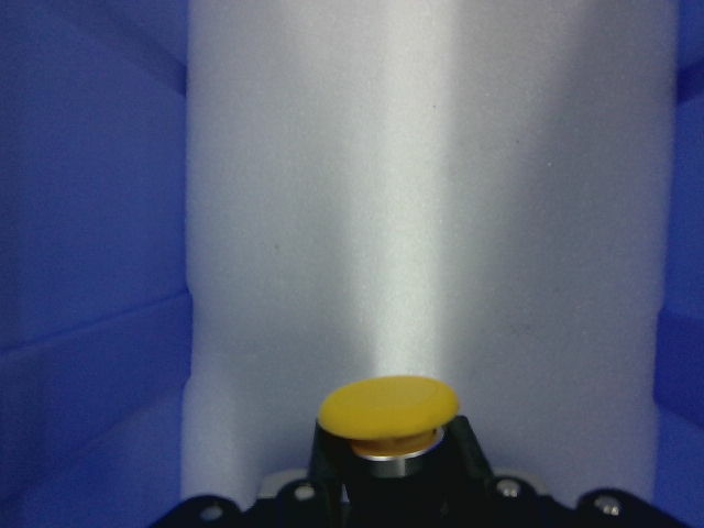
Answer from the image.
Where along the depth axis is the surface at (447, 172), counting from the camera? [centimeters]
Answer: 19.2
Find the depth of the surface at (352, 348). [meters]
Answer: 0.199
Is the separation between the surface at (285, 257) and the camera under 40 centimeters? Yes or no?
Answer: yes
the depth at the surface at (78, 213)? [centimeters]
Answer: 13.6
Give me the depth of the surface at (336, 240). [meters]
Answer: 0.197
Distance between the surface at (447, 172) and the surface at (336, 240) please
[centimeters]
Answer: 4.9
